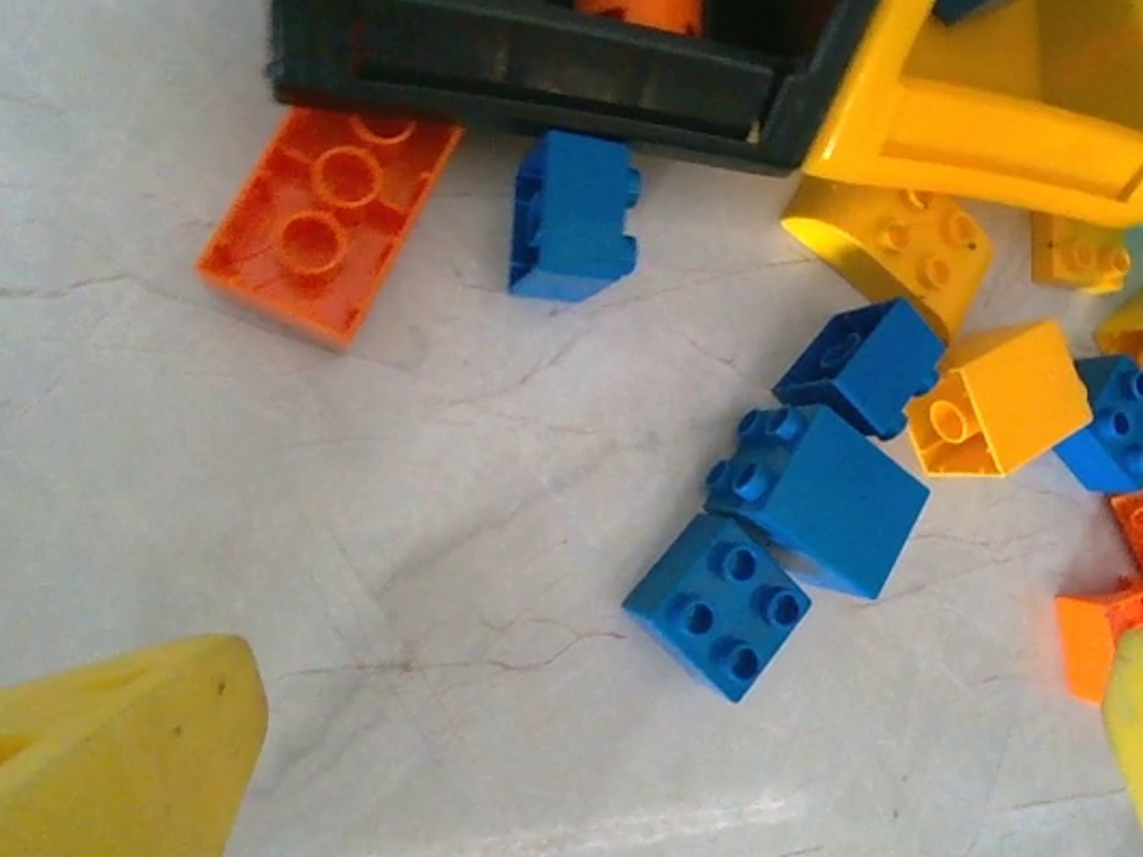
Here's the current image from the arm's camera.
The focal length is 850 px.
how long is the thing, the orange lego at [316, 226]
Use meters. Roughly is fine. 0.05 m
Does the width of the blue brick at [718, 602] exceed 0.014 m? yes
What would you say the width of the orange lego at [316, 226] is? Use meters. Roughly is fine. 0.03 m
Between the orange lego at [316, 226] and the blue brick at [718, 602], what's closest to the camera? the orange lego
